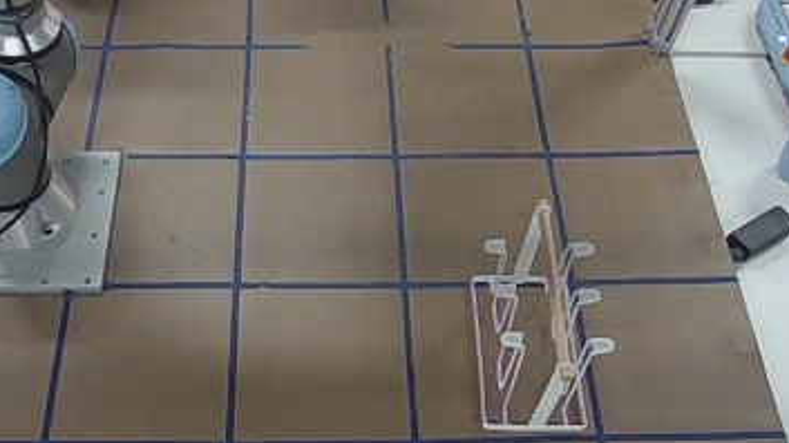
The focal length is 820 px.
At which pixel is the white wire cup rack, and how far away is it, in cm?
(533, 359), 111.7 cm
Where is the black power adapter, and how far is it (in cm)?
(743, 240), 127.4 cm
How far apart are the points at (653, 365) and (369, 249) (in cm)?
42.4
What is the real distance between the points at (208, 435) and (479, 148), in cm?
62.5
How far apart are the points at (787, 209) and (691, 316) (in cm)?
34.5
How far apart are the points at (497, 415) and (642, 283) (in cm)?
30.9
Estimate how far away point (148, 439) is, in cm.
106.6
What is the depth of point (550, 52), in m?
1.408
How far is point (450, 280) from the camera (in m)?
1.183
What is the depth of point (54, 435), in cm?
107.2
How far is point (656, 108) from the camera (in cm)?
134.5
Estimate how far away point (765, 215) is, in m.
1.323
